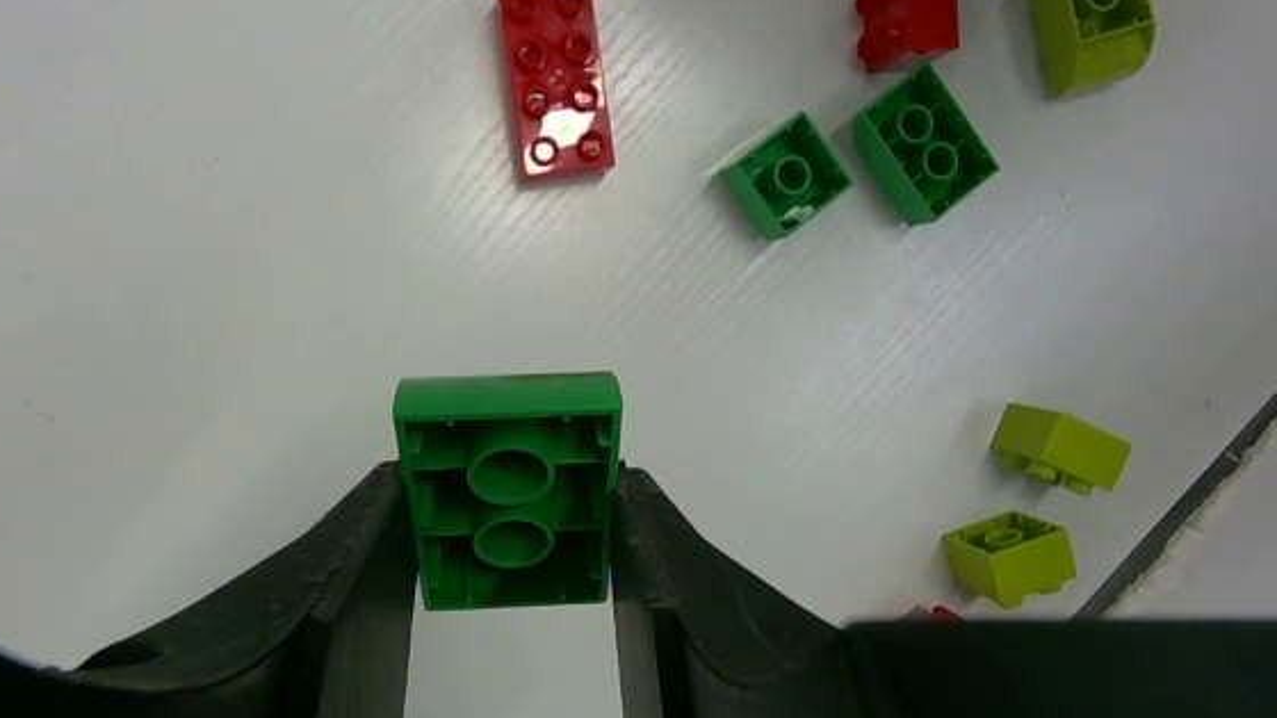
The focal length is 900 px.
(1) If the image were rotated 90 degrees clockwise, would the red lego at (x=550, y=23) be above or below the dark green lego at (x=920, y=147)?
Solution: above
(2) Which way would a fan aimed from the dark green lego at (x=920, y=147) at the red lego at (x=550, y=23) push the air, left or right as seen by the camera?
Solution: left
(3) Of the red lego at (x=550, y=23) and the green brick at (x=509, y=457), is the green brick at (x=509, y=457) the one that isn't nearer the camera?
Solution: no
